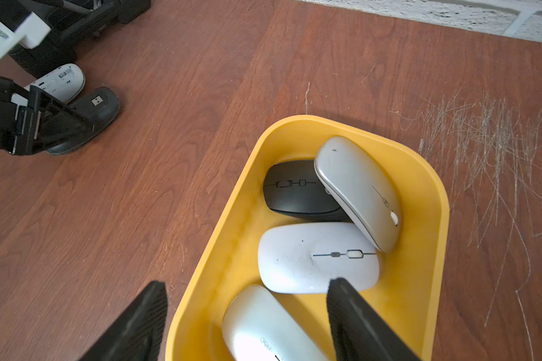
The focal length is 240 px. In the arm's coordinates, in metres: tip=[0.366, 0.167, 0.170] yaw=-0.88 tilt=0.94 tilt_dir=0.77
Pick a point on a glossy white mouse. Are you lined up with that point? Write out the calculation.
Glossy white mouse: at (262, 333)
Where the gripper would land if lowered straight down: (264, 291)
Offset right in the image ≈ -0.002 m
Offset up in the image ≈ -0.029 m
Image right, in the arm's axes = (cos(yaw), sin(yaw)) = (cos(-0.88), sin(-0.88)) = (0.637, -0.771)
Image up, in the arm's axes = (-sin(yaw), cos(yaw)) = (0.771, 0.637)
Move = offset right * image right + offset up * image up = -0.002 * (0.637, -0.771) + (-0.029) * (0.771, 0.637) = (-0.024, -0.017) m
New position = tip + move = (0.366, 0.167) + (-0.024, -0.017) = (0.342, 0.150) m
Distance to move = sqrt((-0.024)^2 + (-0.017)^2) = 0.029 m
Lined up (within 0.02 m)? 0.029 >= 0.02, so no
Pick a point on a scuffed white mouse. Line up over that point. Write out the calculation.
Scuffed white mouse: at (314, 258)
Where the gripper would land if lowered straight down: (264, 291)
Offset right in the image ≈ 0.047 m
Offset up in the image ≈ 0.025 m
Image right, in the arm's axes = (cos(yaw), sin(yaw)) = (cos(-0.88), sin(-0.88)) = (0.637, -0.771)
Image up, in the arm's axes = (-sin(yaw), cos(yaw)) = (0.771, 0.637)
Move = offset right * image right + offset up * image up = 0.047 * (0.637, -0.771) + 0.025 * (0.771, 0.637) = (0.049, -0.020) m
New position = tip + move = (0.366, 0.167) + (0.049, -0.020) = (0.415, 0.147) m
Distance to move = sqrt(0.049^2 + (-0.020)^2) = 0.053 m
Lined up before the move (within 0.02 m)? 0.053 >= 0.02, so no
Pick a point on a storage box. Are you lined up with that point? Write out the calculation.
Storage box: at (439, 206)
Where the gripper would land if lowered straight down: (264, 291)
Offset right in the image ≈ 0.142 m
Offset up in the image ≈ 0.058 m
Image right, in the arm's axes = (cos(yaw), sin(yaw)) = (cos(-0.88), sin(-0.88)) = (0.637, -0.771)
Image up, in the arm's axes = (-sin(yaw), cos(yaw)) = (0.771, 0.637)
Move = offset right * image right + offset up * image up = 0.142 * (0.637, -0.771) + 0.058 * (0.771, 0.637) = (0.135, -0.073) m
New position = tip + move = (0.366, 0.167) + (0.135, -0.073) = (0.501, 0.094) m
Distance to move = sqrt(0.135^2 + (-0.073)^2) = 0.153 m
Lined up (within 0.02 m)? 0.153 >= 0.02, so no
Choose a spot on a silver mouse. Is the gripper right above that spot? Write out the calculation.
Silver mouse: at (356, 191)
Where the gripper would land if lowered straight down: (264, 291)
Offset right in the image ≈ 0.083 m
Offset up in the image ≈ 0.073 m
Image right, in the arm's axes = (cos(yaw), sin(yaw)) = (cos(-0.88), sin(-0.88)) = (0.637, -0.771)
Image up, in the arm's axes = (-sin(yaw), cos(yaw)) = (0.771, 0.637)
Move = offset right * image right + offset up * image up = 0.083 * (0.637, -0.771) + 0.073 * (0.771, 0.637) = (0.109, -0.017) m
New position = tip + move = (0.366, 0.167) + (0.109, -0.017) = (0.475, 0.150) m
Distance to move = sqrt(0.109^2 + (-0.017)^2) = 0.110 m
Lined up (within 0.02 m)? 0.110 >= 0.02, so no
